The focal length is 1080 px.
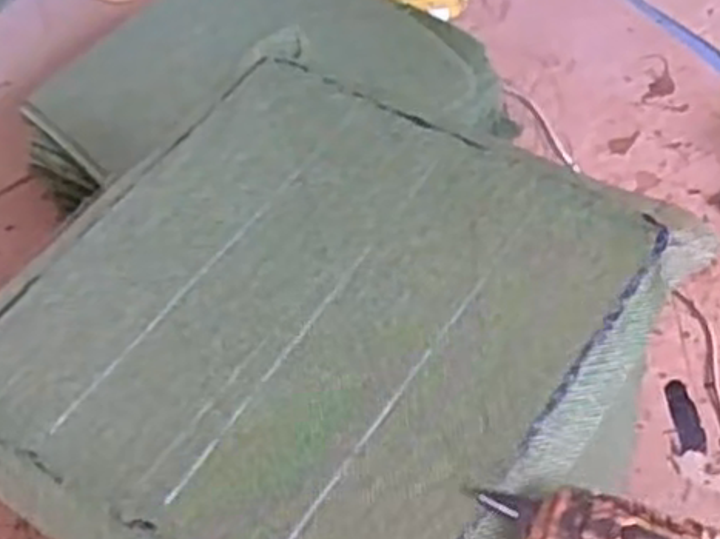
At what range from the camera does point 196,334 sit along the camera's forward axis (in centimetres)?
54.8

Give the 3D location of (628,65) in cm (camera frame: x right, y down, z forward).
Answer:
(30.4, -23.2, 120.1)

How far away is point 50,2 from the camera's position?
1.41 meters

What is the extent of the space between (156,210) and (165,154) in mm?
43

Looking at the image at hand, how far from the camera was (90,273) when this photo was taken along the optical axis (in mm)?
583

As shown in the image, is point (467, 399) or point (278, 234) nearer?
point (467, 399)

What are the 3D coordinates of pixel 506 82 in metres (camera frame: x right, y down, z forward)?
(0.164, -0.209, 1.197)

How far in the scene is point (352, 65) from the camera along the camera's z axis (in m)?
1.03

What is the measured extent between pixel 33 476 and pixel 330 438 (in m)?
0.14

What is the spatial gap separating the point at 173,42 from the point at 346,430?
71.1cm

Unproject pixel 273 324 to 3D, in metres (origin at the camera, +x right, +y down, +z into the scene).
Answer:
(-0.042, 0.027, 0.546)

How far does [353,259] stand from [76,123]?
588mm

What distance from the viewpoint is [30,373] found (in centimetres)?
55.3

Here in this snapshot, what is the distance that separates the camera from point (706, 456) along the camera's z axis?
2.967 ft

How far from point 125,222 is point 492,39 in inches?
29.33

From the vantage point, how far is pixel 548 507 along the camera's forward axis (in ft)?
1.50

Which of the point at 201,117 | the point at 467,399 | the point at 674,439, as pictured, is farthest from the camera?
the point at 674,439

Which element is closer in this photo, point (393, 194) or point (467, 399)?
point (467, 399)

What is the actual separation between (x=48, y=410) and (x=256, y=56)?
0.25m

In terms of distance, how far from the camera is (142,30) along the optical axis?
3.763 ft

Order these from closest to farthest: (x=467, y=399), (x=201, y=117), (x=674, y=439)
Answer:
1. (x=467, y=399)
2. (x=201, y=117)
3. (x=674, y=439)

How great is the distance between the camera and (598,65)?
120.6cm

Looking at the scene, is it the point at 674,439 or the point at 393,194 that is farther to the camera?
the point at 674,439
